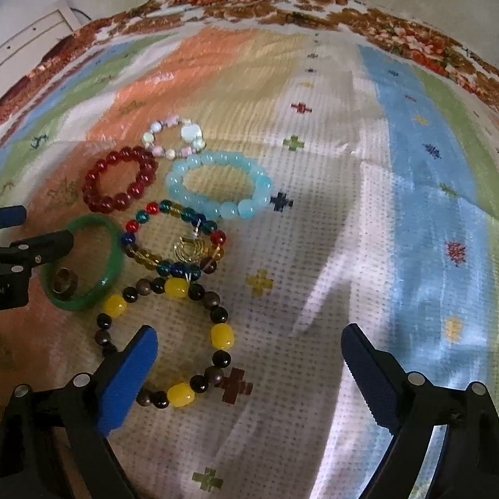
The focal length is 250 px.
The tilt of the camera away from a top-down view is 25°.
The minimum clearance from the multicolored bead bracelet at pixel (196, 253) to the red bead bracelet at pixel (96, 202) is 13 mm.
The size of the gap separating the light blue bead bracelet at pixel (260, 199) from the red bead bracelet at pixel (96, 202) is 12 mm.
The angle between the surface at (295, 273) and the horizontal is 0°.
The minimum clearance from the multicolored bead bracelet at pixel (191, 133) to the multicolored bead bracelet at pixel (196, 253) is 42 mm.
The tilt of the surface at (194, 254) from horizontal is 4°.
